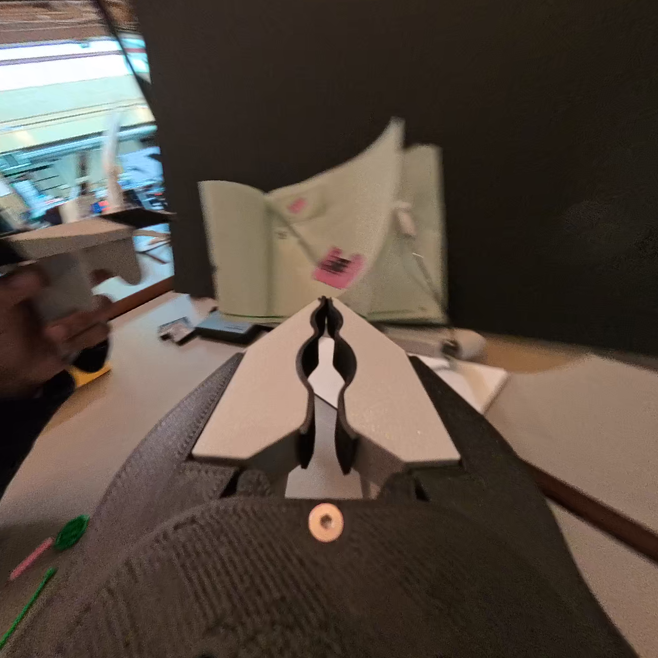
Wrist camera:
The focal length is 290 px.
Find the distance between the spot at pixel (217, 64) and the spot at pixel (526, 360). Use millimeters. Around 327 mm
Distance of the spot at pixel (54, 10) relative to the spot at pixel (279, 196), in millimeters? Around 6824 mm
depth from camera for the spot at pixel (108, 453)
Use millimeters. Around 358 mm
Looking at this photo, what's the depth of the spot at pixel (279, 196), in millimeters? Around 225 mm
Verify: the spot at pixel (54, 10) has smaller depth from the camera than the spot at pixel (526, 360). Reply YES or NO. NO
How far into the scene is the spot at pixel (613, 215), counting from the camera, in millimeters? Around 122 mm
